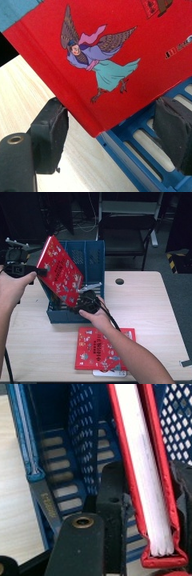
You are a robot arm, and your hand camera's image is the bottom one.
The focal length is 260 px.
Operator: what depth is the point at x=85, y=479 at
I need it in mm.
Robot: around 415mm
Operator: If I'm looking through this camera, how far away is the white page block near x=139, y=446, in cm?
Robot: around 8.9cm
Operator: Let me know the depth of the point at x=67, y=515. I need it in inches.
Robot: around 16.6in
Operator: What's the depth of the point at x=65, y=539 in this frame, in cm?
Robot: around 6.7cm
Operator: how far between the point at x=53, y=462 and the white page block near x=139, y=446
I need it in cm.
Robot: around 37.4cm
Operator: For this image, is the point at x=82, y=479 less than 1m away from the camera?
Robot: yep
